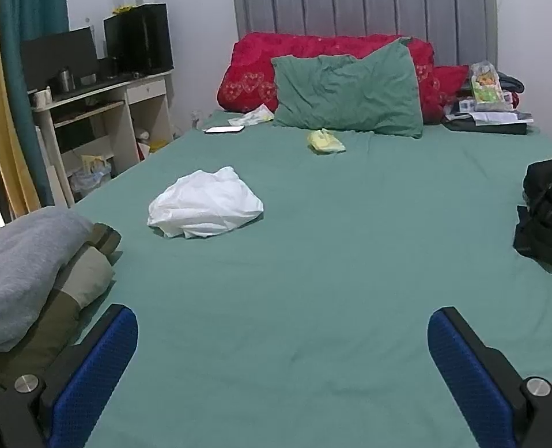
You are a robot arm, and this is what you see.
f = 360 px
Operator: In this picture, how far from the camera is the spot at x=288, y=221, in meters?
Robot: about 0.706 m
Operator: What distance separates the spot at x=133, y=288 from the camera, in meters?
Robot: about 0.555 m
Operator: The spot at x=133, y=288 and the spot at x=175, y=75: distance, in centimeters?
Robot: about 187.0 cm
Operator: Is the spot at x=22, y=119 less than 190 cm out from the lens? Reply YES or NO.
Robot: YES
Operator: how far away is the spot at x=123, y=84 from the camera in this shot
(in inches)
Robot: about 65.4 in
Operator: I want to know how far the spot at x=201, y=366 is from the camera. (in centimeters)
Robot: about 40.7 cm
